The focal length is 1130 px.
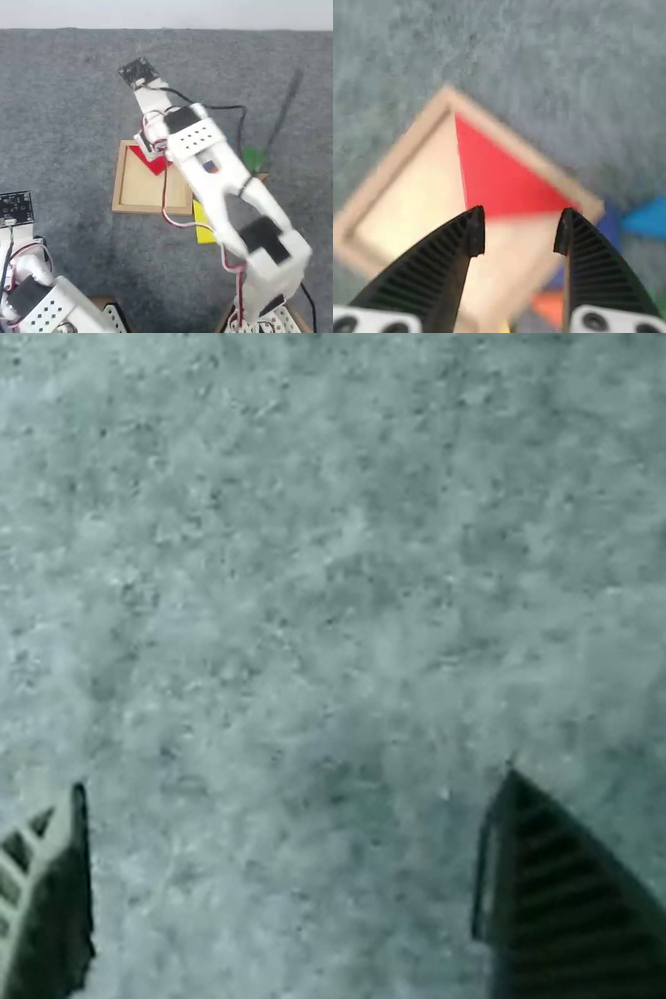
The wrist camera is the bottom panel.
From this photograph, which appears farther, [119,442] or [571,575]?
[119,442]

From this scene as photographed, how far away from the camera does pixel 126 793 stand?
15.9 centimetres

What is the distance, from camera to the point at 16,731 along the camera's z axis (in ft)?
0.545

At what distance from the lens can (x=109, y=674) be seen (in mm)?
163

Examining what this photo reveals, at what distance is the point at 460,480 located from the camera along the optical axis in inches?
5.97

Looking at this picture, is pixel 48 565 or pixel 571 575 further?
pixel 48 565

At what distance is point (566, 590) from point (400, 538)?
2.2cm

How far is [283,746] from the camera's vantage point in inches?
6.04

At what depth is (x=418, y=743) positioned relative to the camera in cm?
14.8

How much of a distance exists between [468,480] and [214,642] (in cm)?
4.1

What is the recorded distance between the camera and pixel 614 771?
5.55 inches

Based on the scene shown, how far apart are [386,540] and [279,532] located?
0.050ft

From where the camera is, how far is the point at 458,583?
150 mm

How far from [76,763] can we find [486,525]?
6.7 cm

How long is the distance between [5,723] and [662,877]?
0.304ft

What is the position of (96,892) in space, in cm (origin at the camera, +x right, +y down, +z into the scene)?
(-3.3, 3.2, 15.8)

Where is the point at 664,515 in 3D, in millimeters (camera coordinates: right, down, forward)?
(40, -18, 144)

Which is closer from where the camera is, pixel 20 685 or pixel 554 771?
pixel 554 771

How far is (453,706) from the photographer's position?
0.148 meters

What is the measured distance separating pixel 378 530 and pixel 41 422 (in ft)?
0.189

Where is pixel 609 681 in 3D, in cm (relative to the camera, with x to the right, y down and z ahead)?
(3.3, 0.2, 14.3)
